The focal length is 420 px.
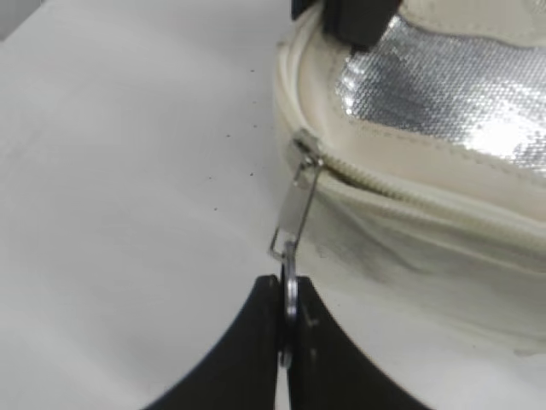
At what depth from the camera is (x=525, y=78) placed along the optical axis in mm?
137

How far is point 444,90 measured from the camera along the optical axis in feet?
0.449

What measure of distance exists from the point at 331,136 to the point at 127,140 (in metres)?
0.217

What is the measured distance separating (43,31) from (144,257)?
0.768 ft

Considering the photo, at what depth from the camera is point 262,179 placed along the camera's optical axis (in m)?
0.281

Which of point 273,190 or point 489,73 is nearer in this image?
point 489,73

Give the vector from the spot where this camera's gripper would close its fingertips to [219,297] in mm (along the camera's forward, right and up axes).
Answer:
(131, -35, -28)

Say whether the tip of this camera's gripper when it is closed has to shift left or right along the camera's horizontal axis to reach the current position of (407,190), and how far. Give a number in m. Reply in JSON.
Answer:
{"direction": "right", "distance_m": 0.035}

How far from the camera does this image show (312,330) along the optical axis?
87mm

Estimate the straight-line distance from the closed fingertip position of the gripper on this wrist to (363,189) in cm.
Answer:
4.4

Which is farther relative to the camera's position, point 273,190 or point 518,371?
point 273,190

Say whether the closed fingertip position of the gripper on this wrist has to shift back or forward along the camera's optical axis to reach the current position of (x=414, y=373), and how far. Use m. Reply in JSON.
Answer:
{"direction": "forward", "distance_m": 0.104}

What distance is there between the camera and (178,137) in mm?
301

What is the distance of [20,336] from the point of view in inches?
10.03

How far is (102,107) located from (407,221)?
0.268m

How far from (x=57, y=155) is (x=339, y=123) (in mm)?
250

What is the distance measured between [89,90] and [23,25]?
0.369 ft

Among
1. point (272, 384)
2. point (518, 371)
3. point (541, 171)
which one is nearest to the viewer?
point (272, 384)

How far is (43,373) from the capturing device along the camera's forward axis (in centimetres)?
24.4

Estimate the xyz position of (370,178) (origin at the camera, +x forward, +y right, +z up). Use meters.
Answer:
(0.122, 0.028, 0.004)

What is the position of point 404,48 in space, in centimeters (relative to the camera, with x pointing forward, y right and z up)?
(14.4, 4.5, 4.8)

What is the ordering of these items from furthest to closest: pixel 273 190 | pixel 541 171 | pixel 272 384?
pixel 273 190, pixel 541 171, pixel 272 384

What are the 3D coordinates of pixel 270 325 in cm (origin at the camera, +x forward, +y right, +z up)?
(9.0, -0.1, -2.9)

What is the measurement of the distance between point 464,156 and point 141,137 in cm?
23.6

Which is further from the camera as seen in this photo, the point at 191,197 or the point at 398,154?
the point at 191,197

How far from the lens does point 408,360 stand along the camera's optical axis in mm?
227

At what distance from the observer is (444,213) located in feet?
0.384
